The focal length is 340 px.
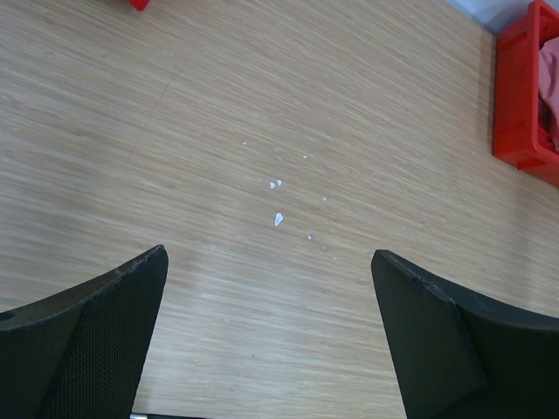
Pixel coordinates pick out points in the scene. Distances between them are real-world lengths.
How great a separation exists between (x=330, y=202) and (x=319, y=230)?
42 millimetres

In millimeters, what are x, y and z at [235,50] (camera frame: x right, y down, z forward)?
(-55, -198, 418)

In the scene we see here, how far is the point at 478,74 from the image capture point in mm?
613

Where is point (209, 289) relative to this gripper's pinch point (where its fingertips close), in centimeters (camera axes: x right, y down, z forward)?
(-7.3, 6.5, 21.7)

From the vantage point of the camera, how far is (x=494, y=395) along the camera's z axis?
7.0 cm

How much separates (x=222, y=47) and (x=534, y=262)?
627 mm

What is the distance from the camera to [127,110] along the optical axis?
356 millimetres

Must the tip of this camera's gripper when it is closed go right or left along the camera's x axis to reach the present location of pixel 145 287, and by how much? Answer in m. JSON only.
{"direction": "left", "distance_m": 0.045}

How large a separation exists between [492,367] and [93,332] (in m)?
0.093

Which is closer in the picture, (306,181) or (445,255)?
(306,181)

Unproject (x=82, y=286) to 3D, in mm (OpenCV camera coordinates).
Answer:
(-57, 22, 98)

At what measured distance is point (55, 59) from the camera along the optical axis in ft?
1.097

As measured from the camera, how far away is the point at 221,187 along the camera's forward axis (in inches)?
15.21

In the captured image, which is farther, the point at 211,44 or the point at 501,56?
the point at 501,56

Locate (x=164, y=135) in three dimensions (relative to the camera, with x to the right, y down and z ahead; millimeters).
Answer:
(-125, -82, 368)

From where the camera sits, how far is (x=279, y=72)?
17.30 inches

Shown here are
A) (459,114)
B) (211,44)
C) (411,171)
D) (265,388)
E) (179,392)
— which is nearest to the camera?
(179,392)

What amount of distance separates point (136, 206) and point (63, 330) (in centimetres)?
29.2

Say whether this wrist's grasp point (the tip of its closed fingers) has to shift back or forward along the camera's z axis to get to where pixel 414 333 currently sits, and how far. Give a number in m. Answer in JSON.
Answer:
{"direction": "back", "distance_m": 0.044}

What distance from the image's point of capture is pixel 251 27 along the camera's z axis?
0.431 meters

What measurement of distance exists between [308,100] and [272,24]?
4.33 inches

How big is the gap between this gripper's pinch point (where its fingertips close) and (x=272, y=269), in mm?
254

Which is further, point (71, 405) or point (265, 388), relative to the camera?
point (265, 388)

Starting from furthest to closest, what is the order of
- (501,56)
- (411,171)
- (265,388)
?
(501,56), (411,171), (265,388)

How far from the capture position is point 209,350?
358 millimetres

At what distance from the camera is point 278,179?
1.368ft

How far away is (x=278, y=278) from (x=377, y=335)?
0.162 metres
